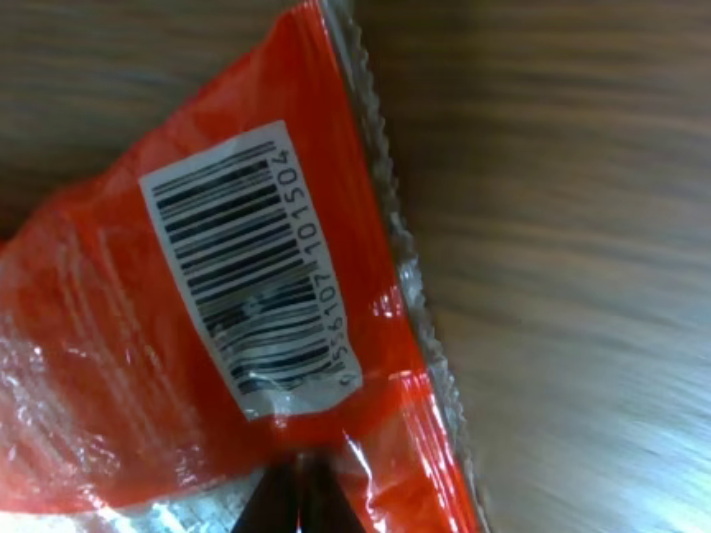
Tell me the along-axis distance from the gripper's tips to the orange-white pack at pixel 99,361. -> 15 mm
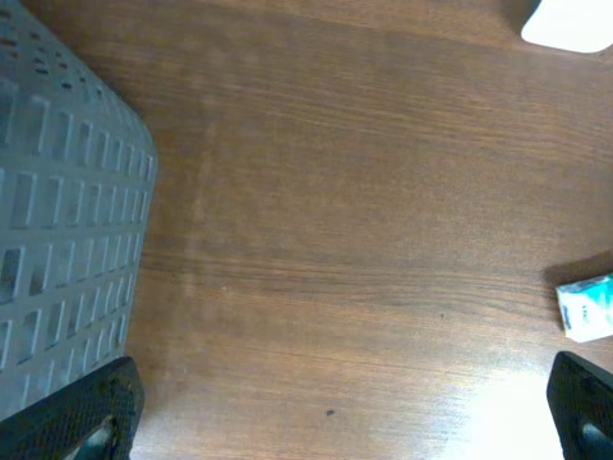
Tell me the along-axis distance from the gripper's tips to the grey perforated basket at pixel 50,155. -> 139 mm
